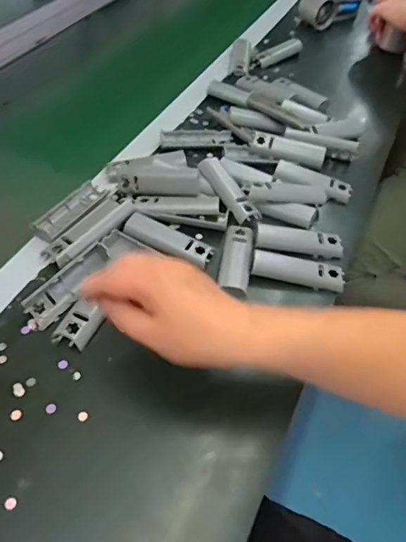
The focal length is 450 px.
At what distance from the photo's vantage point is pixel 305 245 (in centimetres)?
53.9

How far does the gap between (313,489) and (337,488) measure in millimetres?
60

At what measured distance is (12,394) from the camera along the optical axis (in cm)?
40.4

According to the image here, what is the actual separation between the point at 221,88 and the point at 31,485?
637 millimetres

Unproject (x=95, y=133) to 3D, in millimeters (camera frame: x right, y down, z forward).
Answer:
(-183, -233, 784)

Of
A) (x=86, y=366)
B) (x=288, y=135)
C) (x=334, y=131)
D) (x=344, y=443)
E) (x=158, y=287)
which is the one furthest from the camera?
(x=344, y=443)

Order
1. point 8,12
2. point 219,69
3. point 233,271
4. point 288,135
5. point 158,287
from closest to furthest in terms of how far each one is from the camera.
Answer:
point 158,287
point 233,271
point 288,135
point 219,69
point 8,12

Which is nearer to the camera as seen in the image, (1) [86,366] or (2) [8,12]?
(1) [86,366]

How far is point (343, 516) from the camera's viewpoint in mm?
1035

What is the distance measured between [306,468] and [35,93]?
967mm

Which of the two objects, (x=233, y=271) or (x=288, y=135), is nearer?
(x=233, y=271)

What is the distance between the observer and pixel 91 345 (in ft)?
1.425

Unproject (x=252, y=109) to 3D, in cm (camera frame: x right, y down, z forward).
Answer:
(7.7, -24.6, 70.2)

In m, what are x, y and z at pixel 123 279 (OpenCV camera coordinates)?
(-0.061, 0.006, 0.345)

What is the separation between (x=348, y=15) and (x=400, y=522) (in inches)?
46.66

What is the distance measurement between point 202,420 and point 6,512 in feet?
0.593

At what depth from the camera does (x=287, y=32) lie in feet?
3.249

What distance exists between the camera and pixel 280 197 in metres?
0.584

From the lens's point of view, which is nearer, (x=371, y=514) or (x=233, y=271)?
(x=233, y=271)

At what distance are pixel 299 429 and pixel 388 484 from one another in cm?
25.7

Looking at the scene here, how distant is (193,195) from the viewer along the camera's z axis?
0.573m

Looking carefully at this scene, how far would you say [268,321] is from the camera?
1.185 ft

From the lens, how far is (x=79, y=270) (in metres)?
0.497
